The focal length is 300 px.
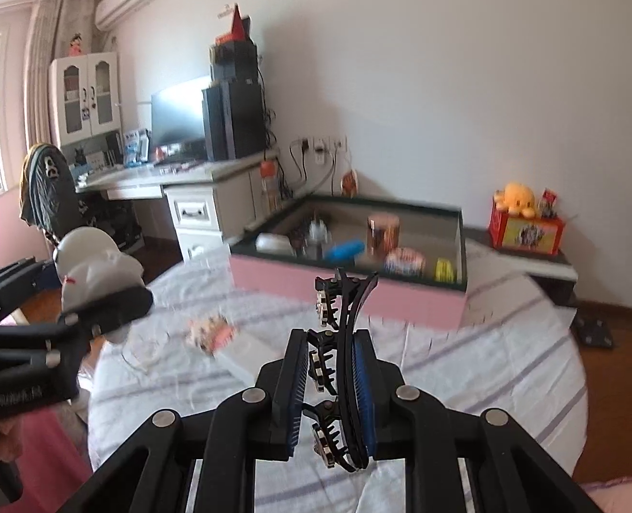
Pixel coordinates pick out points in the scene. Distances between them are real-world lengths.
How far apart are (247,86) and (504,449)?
1484mm

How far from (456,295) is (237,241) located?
0.268m

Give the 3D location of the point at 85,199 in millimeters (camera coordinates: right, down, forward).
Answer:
(-1444, -366, 1425)

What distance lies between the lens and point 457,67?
1.014 meters

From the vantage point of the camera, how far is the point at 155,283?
39.4 centimetres

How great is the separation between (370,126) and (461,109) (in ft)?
1.449

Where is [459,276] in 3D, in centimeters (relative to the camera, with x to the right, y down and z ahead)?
(15.8, 2.1, 30.0)

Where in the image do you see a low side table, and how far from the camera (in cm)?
(526,261), 98.6 cm

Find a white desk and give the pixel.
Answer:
[199,212]

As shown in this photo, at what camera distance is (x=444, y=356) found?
25.0 centimetres

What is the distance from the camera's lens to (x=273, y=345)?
0.924ft

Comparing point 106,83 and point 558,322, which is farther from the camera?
point 106,83

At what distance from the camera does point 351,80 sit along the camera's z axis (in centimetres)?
121.8

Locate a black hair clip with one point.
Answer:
(340, 320)

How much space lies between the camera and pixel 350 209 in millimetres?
523

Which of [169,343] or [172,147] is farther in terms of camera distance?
[172,147]

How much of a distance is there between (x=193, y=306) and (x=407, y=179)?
1.239 meters

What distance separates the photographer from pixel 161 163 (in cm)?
158.0

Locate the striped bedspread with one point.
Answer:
[477, 358]

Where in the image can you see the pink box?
(458, 244)

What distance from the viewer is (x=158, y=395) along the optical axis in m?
0.221

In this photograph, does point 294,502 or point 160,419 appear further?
point 294,502

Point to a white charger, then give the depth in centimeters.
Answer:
(249, 354), 24.7 centimeters
